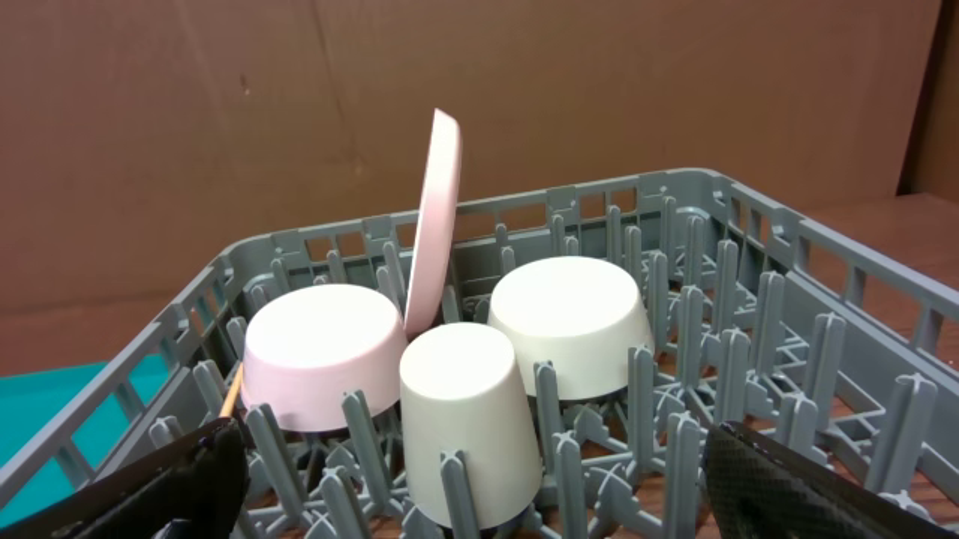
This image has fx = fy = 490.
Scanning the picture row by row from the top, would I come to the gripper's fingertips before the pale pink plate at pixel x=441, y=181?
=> No.
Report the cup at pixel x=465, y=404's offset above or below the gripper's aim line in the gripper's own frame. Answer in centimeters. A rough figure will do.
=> Down 7 centimeters.
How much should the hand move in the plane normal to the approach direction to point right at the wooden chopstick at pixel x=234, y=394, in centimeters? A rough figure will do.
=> Left 16 centimeters, down 14 centimeters.
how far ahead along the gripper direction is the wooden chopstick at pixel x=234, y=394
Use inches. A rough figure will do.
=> 7 inches.
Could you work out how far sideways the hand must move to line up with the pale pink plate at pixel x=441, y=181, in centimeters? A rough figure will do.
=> Left 2 centimeters.
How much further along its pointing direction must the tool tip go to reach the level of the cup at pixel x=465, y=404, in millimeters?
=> 96 millimeters.
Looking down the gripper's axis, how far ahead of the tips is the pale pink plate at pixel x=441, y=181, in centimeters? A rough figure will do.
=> 23 centimeters.
